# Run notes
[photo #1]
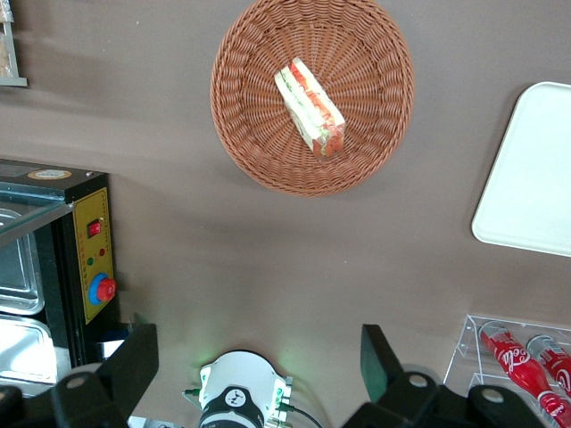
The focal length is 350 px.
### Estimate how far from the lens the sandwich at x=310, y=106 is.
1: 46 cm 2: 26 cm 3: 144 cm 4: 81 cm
1

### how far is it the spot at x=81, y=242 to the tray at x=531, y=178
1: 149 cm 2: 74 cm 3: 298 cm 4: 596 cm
2

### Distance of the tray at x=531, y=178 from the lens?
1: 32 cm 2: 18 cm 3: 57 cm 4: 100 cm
3

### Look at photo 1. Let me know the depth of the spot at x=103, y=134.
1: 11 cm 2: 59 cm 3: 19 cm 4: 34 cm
2

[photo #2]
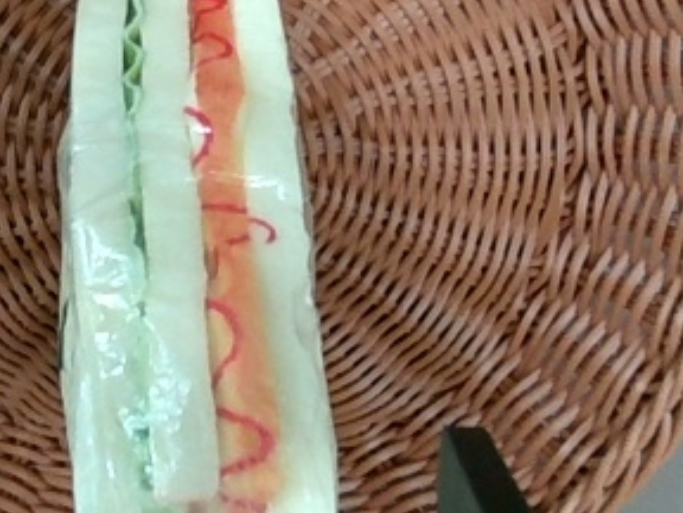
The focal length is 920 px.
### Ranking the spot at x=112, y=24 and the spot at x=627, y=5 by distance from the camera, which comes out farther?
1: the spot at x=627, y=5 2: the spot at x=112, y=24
1

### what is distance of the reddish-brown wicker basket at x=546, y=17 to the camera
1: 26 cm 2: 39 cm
1

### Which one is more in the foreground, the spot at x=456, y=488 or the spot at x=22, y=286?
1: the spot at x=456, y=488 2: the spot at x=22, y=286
1

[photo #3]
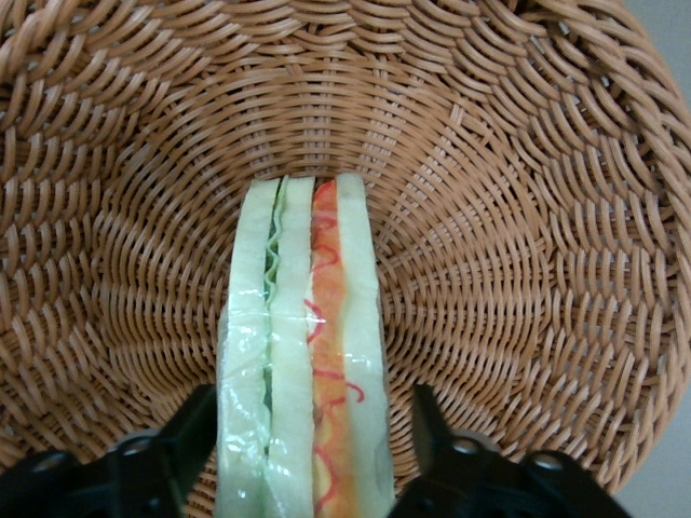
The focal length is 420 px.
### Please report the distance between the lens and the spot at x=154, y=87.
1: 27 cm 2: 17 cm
2

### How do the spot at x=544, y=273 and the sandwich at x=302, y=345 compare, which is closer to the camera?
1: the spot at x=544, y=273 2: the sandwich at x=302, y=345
2

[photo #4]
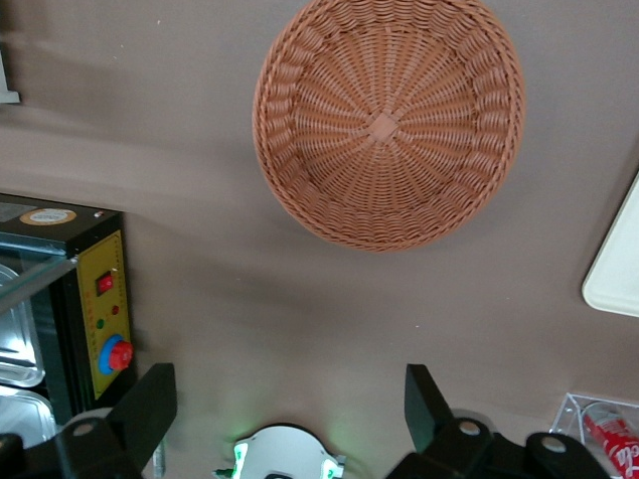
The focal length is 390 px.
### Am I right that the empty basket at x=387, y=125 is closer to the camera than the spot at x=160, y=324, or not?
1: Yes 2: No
1

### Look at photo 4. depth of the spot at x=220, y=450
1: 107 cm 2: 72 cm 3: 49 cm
2

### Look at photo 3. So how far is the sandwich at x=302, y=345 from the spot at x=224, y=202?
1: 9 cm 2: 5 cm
1

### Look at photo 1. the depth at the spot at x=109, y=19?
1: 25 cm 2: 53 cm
2

